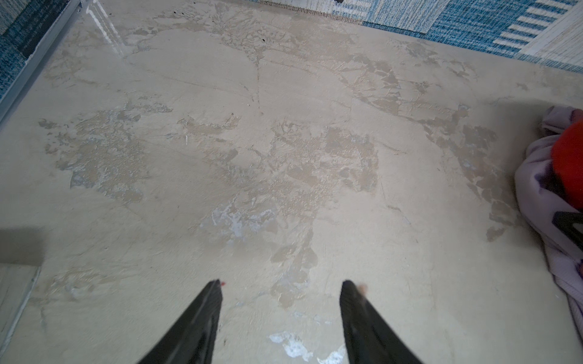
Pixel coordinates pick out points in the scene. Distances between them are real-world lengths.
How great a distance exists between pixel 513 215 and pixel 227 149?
0.381 m

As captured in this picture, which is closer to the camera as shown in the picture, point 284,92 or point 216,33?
point 284,92

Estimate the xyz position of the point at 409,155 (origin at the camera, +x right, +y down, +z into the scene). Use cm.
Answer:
(17.7, -2.7, 28.1)

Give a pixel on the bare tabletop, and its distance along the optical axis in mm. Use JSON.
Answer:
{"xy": [284, 158], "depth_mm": 252}

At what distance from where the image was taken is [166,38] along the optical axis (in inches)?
11.53

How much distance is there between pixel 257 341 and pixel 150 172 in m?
0.190

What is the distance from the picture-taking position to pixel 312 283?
0.206 meters

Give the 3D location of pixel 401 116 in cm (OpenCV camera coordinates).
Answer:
(18.0, -8.4, 30.5)

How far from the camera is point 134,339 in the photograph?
170 millimetres

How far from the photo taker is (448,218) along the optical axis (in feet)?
0.837

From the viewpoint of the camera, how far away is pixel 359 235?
0.230 meters

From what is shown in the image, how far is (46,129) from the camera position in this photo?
0.222m

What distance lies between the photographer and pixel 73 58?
260 mm

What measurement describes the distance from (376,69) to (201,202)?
1.076ft

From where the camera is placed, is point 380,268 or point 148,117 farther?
point 148,117

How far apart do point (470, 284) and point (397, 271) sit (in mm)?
88

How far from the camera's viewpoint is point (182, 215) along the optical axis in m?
0.211
